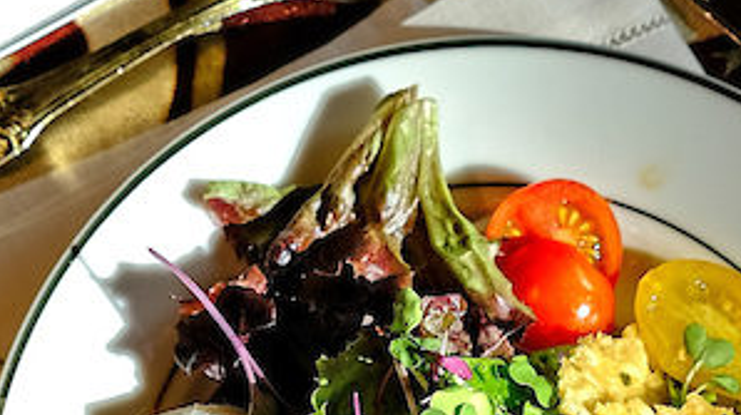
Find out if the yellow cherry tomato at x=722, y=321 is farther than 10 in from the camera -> Yep
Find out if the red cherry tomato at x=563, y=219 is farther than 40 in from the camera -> Nope
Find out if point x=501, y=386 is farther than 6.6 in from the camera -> Yep
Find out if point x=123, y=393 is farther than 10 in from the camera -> Yep
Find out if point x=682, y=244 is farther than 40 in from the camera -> Nope
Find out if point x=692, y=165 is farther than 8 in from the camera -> Yep
